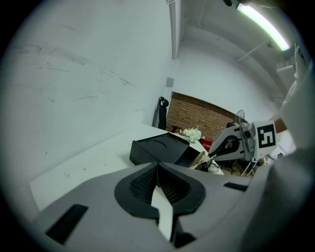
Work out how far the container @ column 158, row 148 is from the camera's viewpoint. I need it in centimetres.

It's 25.8cm away.

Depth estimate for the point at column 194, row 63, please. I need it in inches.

55.0in, roughly.

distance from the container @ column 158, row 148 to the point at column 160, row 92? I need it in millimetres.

1138mm or so.

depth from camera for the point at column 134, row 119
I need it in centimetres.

58.5cm.

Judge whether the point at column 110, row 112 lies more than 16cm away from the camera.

yes

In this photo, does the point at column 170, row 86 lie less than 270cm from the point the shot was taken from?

yes

